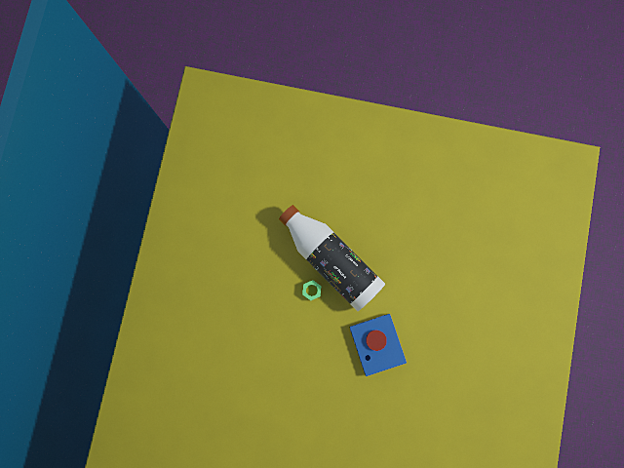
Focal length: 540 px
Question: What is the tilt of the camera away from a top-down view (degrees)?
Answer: 8

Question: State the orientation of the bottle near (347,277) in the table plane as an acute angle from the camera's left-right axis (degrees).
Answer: 45

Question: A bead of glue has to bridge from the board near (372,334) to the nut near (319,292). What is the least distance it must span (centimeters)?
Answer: 6

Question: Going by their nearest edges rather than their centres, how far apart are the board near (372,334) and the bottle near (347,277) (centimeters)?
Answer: 2

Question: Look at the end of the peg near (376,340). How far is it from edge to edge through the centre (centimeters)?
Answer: 3

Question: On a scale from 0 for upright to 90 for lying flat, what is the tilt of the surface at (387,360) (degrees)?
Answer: 90

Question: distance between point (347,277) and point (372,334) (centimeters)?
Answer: 9

